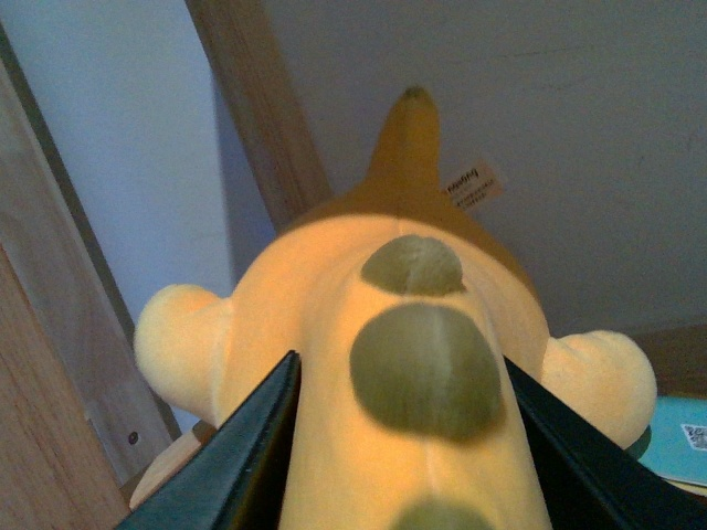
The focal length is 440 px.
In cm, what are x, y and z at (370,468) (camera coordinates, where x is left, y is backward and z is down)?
(-0.2, -6.3, 2.9)

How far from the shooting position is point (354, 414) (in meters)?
0.069

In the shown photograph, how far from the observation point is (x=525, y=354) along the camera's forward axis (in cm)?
13.7

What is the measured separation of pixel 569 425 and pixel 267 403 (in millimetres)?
52

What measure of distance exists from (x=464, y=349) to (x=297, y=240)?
9.5cm

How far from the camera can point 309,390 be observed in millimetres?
80

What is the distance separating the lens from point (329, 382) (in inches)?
2.98

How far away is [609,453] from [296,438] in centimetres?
5.0

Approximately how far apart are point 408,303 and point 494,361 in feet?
0.058

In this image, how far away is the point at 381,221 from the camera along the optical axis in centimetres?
16.9

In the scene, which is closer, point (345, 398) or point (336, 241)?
point (345, 398)

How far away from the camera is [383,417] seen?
0.067 meters

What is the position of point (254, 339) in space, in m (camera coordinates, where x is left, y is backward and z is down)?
(0.029, -0.130, 0.021)

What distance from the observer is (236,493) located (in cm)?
6.5

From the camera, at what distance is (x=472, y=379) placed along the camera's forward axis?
0.068 m

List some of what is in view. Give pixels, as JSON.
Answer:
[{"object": "sewn label", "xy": [474, 187]}, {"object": "rack post", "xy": [261, 110]}]
